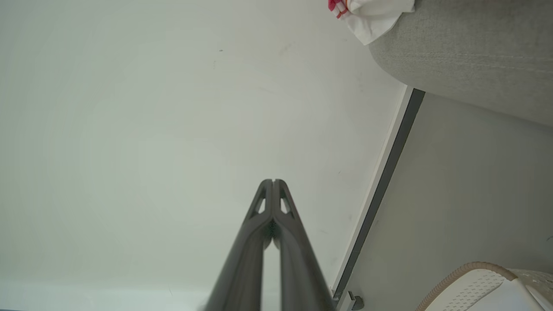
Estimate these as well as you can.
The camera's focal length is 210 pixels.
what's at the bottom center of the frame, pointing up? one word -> gripper
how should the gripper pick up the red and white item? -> Pinch a loose fold of it gently and lift slowly so it doesn't snag.
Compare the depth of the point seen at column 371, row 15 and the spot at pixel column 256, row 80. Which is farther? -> The spot at pixel column 256, row 80.
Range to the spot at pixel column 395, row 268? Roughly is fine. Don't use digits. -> Seven hundred twenty millimetres.
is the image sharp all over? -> No, it's slightly soft and hazy
